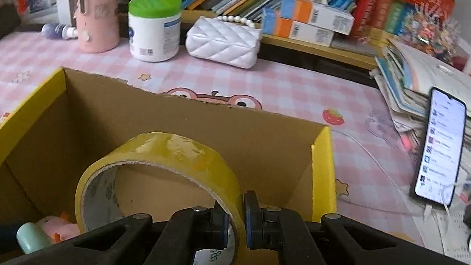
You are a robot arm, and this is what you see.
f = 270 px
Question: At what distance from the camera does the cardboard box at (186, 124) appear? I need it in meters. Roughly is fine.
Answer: 0.22 m

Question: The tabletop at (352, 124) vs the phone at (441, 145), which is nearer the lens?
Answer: the phone

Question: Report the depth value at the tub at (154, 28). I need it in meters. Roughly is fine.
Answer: 0.40 m

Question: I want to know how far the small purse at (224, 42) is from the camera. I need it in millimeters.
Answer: 429 mm

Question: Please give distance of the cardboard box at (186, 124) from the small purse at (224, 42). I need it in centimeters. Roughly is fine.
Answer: 26 cm

